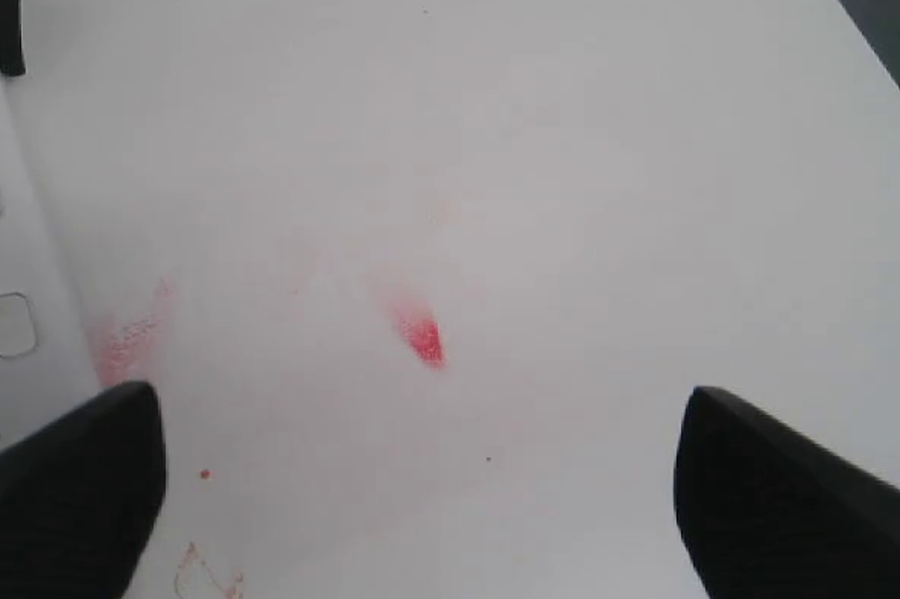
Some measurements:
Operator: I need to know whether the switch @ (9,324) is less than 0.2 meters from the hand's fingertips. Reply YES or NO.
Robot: YES
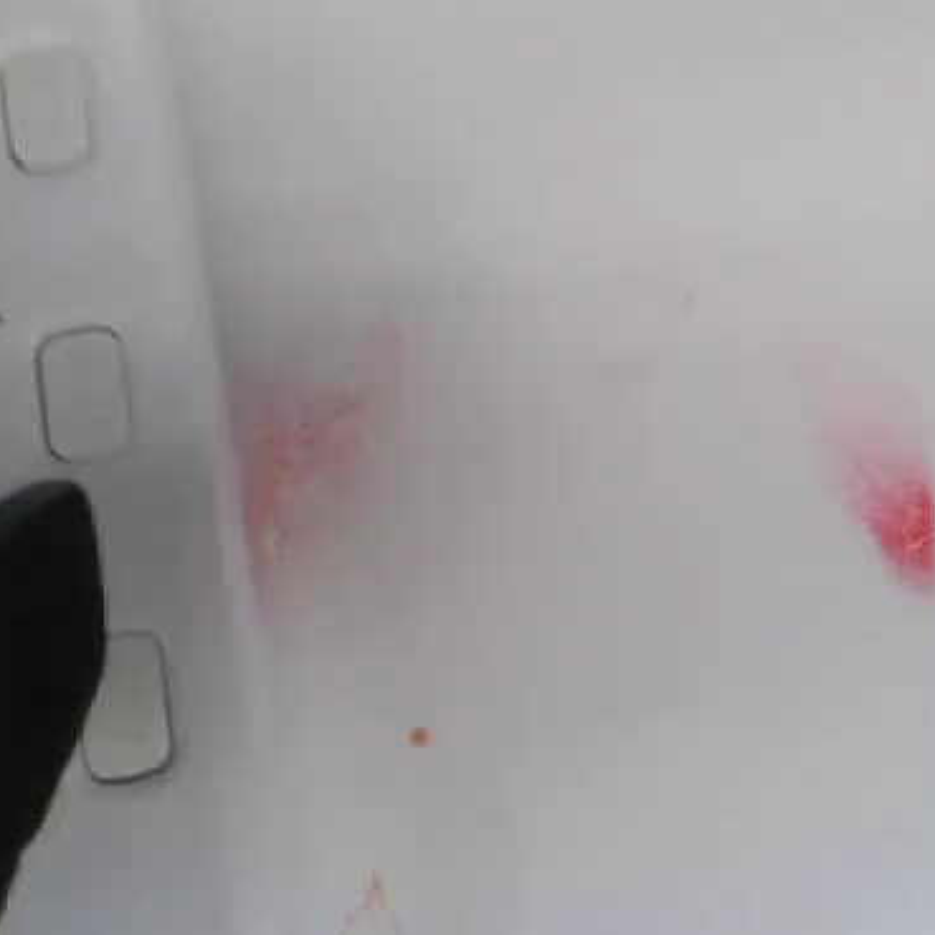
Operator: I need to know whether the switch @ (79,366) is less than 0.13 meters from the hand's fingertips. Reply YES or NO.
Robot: YES
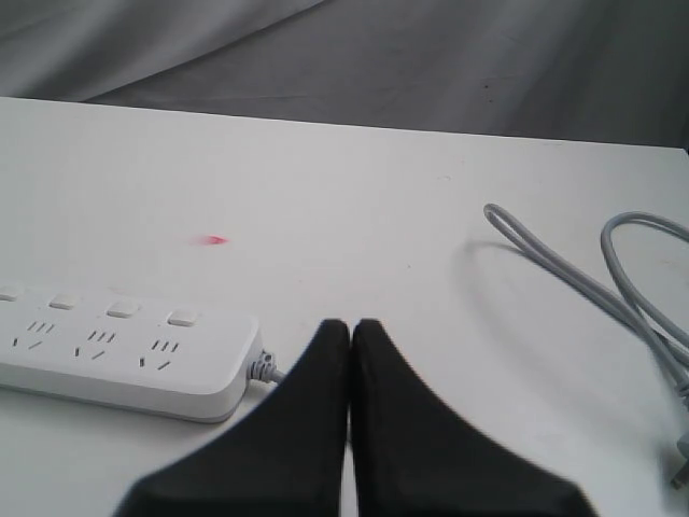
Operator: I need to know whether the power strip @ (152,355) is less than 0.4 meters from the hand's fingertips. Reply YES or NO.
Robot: YES
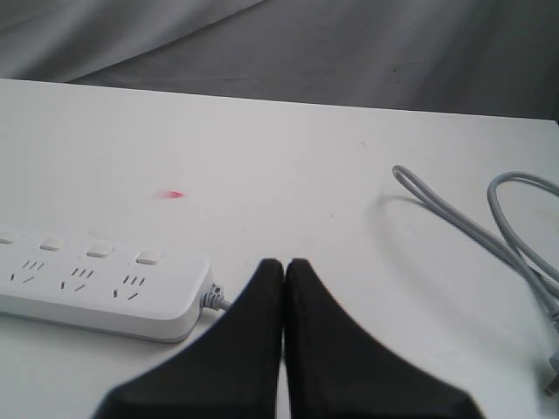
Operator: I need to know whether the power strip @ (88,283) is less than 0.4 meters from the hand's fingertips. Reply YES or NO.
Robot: YES
